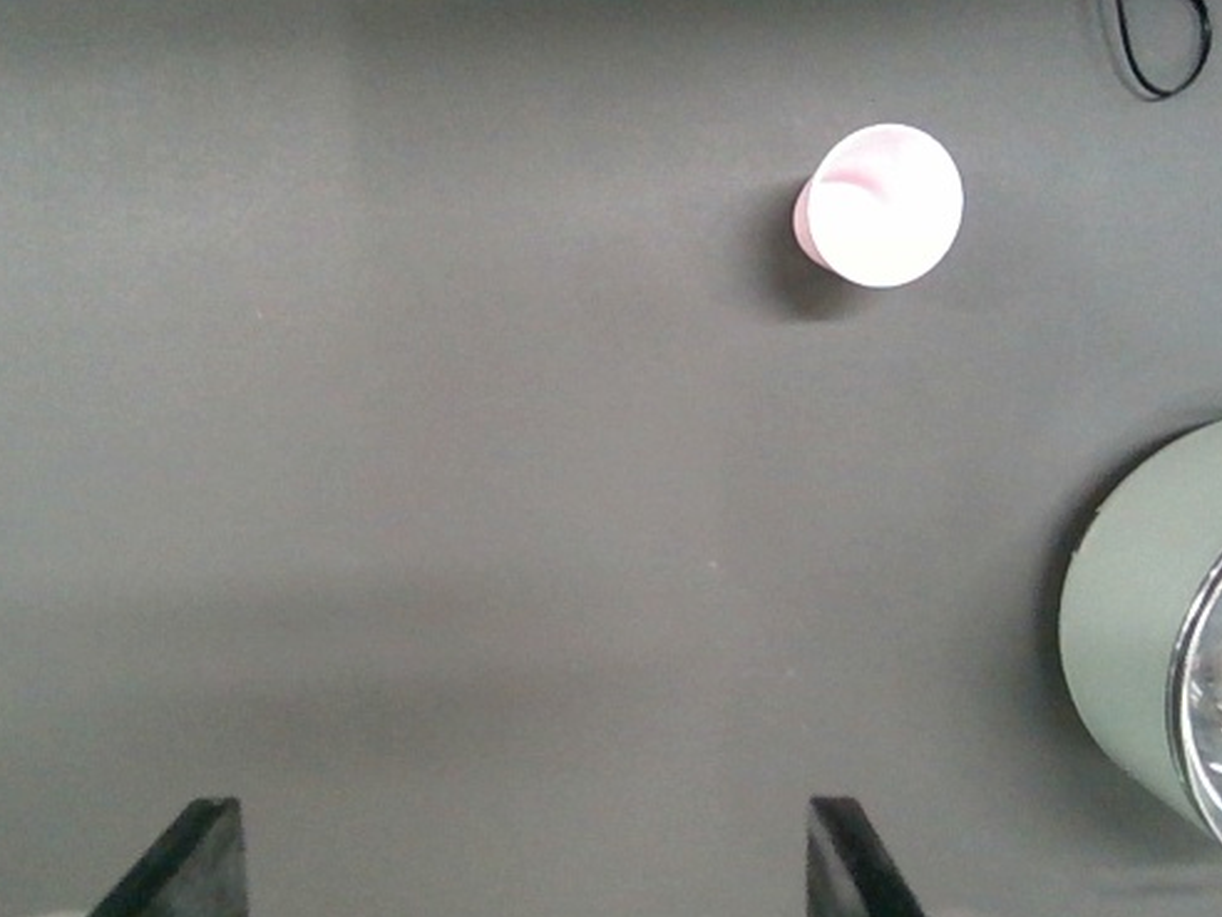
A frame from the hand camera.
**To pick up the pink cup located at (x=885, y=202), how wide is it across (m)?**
0.080 metres

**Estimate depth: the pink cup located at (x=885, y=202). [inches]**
About 20.0 inches.

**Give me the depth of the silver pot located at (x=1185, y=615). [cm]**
45.4 centimetres, roughly.

